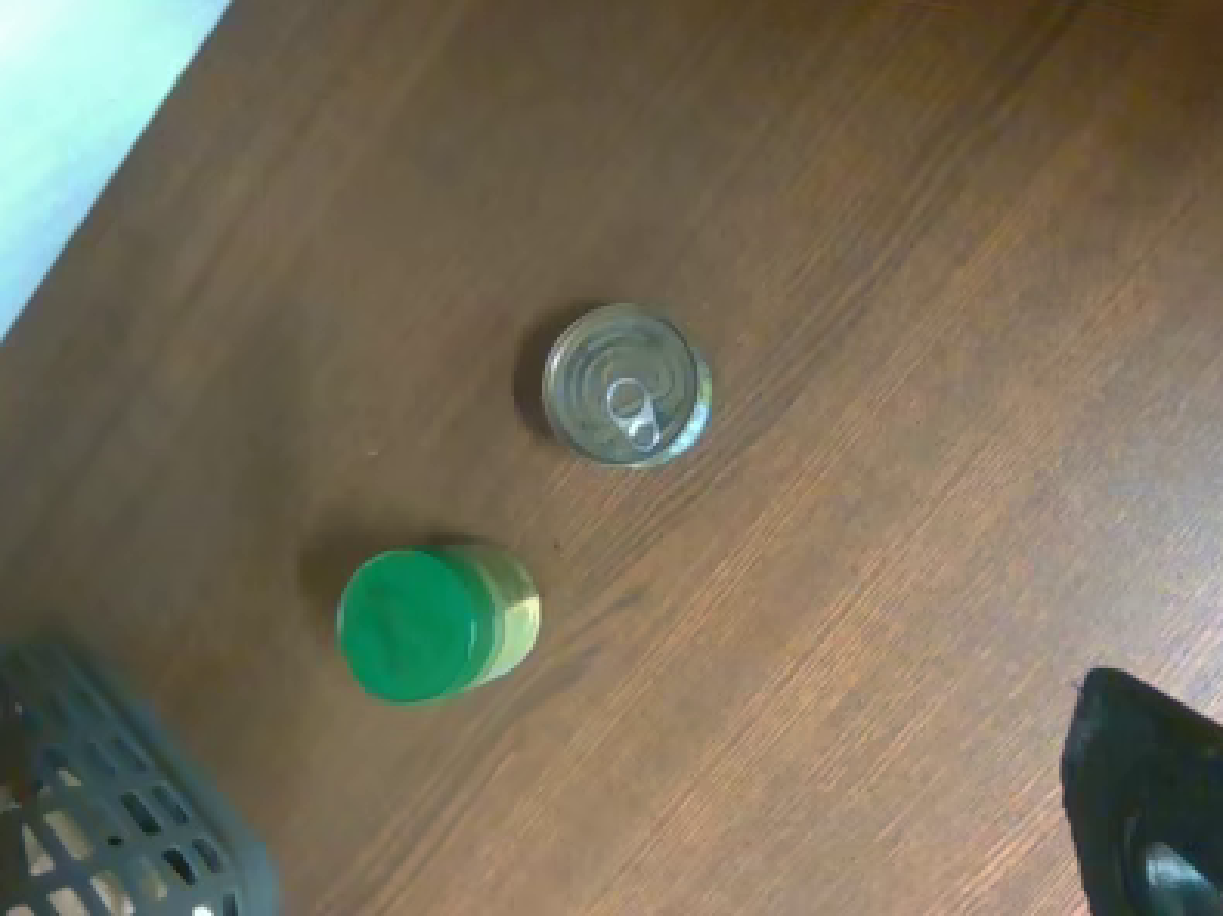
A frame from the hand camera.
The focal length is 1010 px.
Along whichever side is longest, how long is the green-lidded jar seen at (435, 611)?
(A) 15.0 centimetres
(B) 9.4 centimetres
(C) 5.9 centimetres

(B)

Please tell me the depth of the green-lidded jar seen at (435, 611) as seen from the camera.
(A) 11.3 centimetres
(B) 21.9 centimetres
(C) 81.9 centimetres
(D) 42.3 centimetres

(D)

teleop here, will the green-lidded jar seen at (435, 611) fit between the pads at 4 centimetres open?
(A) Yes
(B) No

(B)

